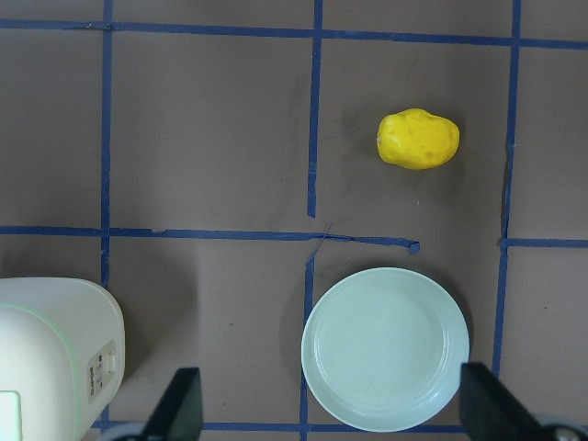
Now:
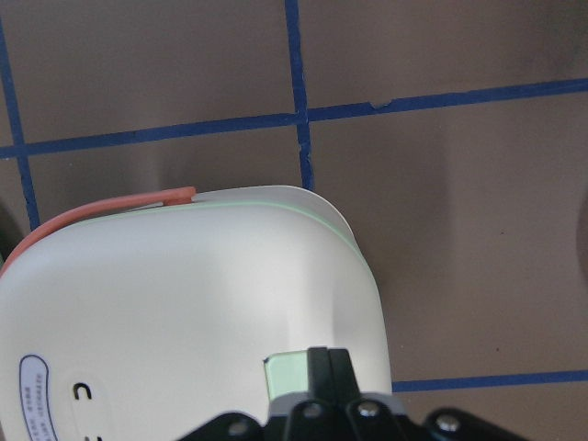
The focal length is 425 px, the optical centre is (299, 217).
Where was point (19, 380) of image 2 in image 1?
out of view
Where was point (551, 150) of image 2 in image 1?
[264, 274]
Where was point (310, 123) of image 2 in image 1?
[110, 237]
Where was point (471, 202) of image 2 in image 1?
[212, 302]
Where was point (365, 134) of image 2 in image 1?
[146, 249]
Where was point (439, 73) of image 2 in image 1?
[197, 217]
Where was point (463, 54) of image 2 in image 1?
[212, 208]
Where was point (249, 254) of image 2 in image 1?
out of view
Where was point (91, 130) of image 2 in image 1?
out of view
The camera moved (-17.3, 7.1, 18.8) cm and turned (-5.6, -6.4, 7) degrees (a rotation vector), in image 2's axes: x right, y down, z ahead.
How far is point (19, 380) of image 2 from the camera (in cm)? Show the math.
In image 1: out of view, so can't triangulate
Depth ≈ 19.0 cm
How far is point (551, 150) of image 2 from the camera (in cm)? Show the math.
In image 1: (264, 274)
Lens distortion: small
Corrected for the turn = (264, 274) rotated by (5.6, 6.4, -7) degrees = (316, 233)
Disparity in x = 316 - 551 = -235 px
Pixels from centre = 316 - 299 = 17 px
Depth = (focal length × move right - pixels from centre × move ahead) / disparity = (425 × (-17.3) - 17 × 18.8) / (-235) = (-7352.5 - 319.6) / (-235) = -7672.1 / (-235) = 32.6 cm
